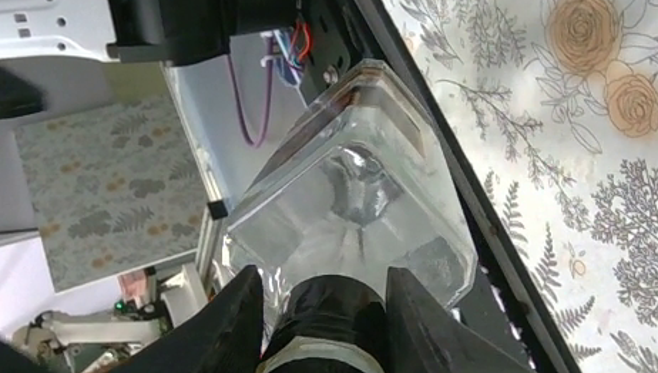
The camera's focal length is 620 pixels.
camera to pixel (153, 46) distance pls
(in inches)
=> 17 inches
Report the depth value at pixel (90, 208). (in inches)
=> 87 inches
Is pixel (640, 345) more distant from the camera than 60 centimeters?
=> No
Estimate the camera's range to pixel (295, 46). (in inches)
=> 21 inches
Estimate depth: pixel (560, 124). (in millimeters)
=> 301 millimeters
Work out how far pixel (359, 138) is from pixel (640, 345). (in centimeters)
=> 20 centimeters
